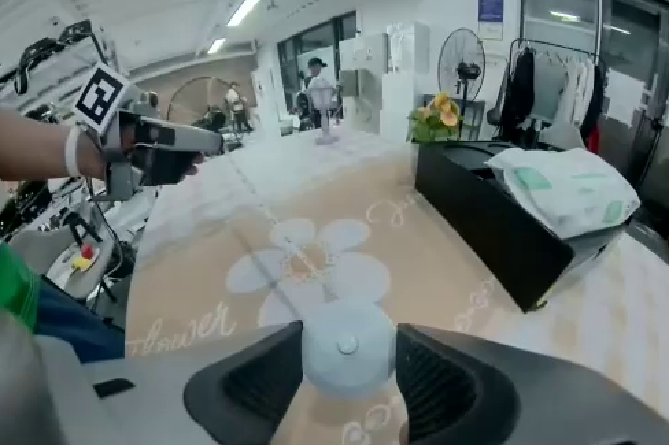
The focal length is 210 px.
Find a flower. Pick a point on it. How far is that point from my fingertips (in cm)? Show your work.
Where the fingertips would meet: pixel (337, 321), depth ~ 10.7 cm
Flower: pixel (309, 266), depth ~ 22.6 cm
Forward = object depth - fingertip depth = 22.6 - 10.7 = 11.9 cm
Right of the fingertips ~ -3.9 cm
Down from the fingertips ~ -0.6 cm
Total distance = sqrt(forward**2 + right**2 + down**2) = sqrt(11.9**2 + (-3.9)**2 + (-0.6)**2) = 12.5 cm
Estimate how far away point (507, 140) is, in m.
2.022
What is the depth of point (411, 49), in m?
2.118
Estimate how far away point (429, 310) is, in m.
0.175
